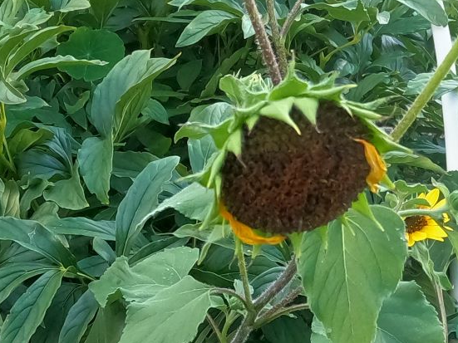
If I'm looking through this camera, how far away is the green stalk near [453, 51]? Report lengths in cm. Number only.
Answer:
84.7
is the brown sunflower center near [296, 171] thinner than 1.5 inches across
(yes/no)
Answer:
No
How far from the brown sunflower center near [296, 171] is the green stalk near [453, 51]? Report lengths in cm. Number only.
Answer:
15.5
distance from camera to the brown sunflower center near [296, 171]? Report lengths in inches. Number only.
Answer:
30.4
